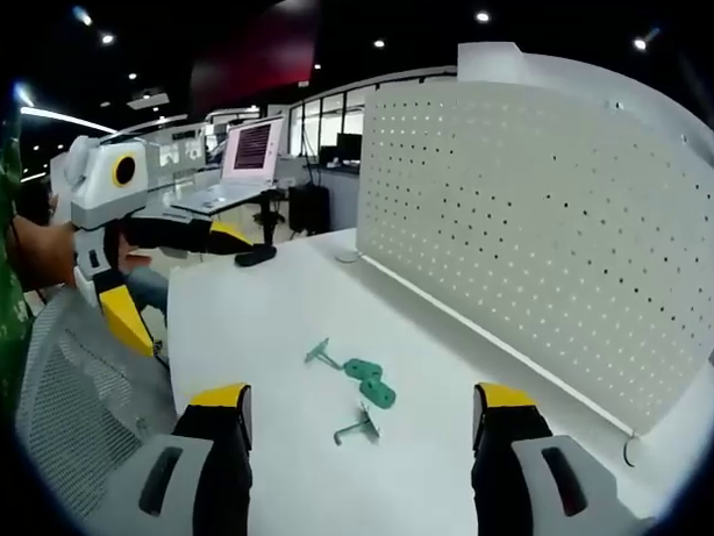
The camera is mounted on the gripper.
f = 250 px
The estimated depth of the point at (430,385) from the camera is 266 millimeters.
From the point at (401,122) to the point at (252,333) it is 420 millimeters.
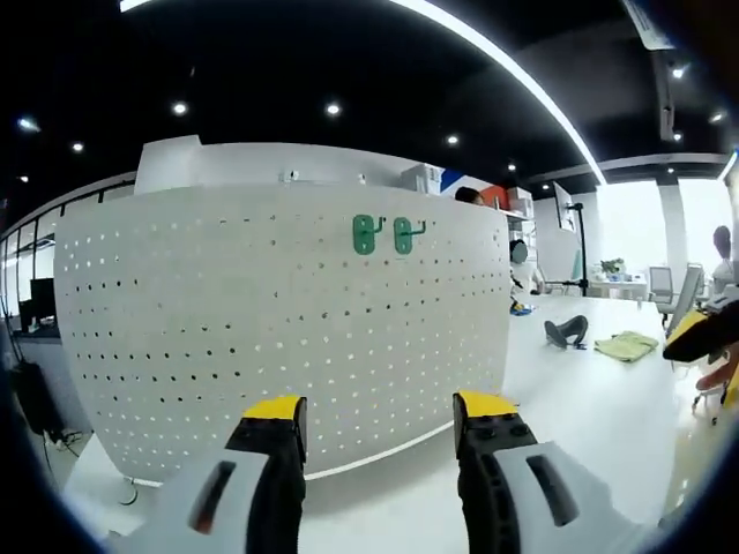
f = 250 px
The estimated depth of the point at (253,324) from the camera is 219 millimeters.
From the point at (404,409) to the point at (180,377) it is 289 millimeters.
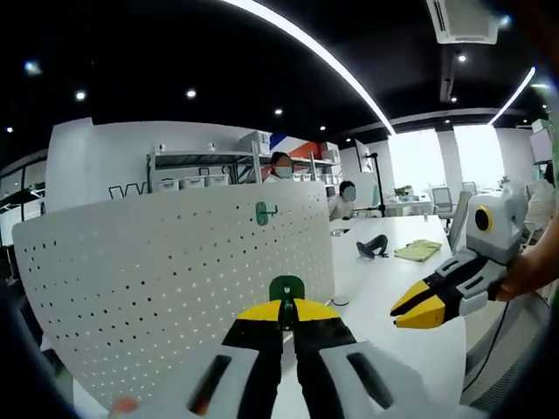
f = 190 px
The estimated depth of the point at (220,236) from the camera is 282 millimeters.
From the point at (334,187) to the point at (182,274) it is 4558 millimeters.
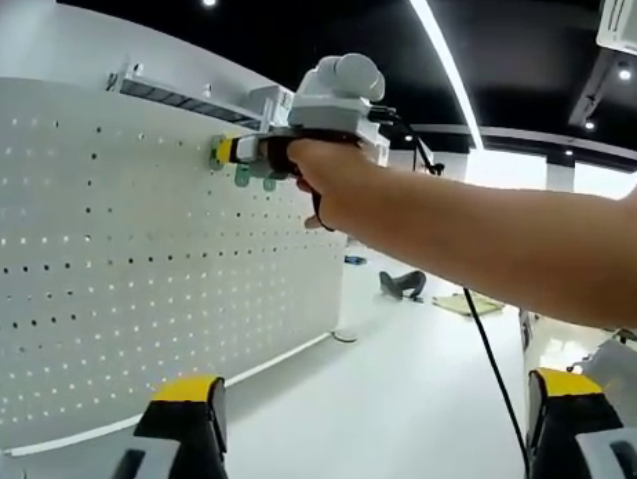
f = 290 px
The estimated depth of the point at (462,272) from the camera is 160 millimeters.
From the point at (397,18) to the point at (356,31) it is 520 millimeters.
